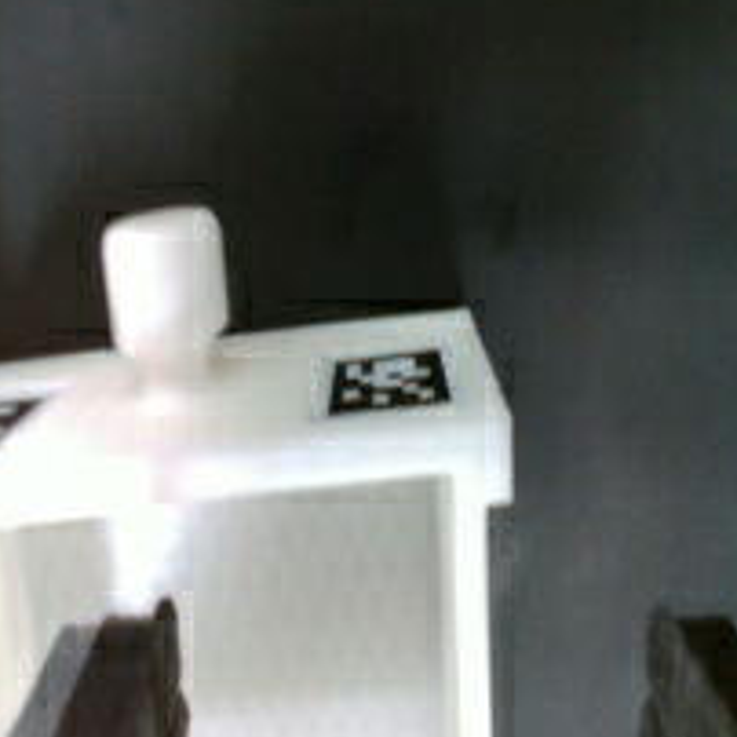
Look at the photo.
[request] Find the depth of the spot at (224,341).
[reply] 128 millimeters
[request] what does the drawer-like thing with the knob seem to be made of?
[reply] white plastic, by the look of it
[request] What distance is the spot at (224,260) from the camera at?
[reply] 127 millimeters
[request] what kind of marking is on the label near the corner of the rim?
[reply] black and white square fiducial tag
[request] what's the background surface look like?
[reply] plain, dark gray
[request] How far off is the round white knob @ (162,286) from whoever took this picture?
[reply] 97 millimeters
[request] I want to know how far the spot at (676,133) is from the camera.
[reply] 120 millimeters
